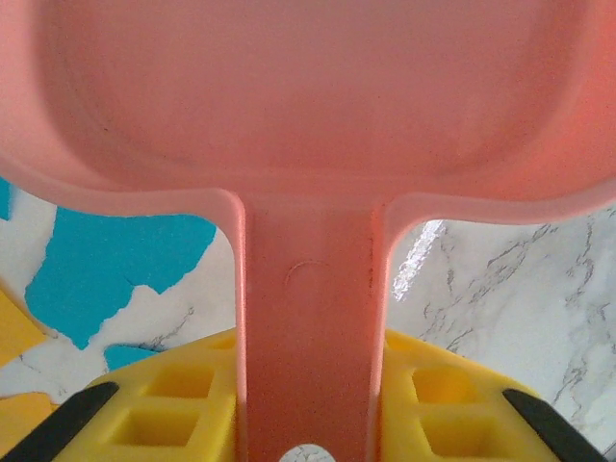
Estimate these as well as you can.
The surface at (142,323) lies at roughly 15 centimetres from the camera.
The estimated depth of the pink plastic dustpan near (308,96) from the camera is 9 centimetres.
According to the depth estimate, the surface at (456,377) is 6 centimetres from the camera.
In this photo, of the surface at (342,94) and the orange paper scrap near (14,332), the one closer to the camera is the surface at (342,94).
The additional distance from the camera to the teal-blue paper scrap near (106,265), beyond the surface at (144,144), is 4 centimetres.
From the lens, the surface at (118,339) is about 15 centimetres away.
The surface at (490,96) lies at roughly 9 centimetres from the camera.
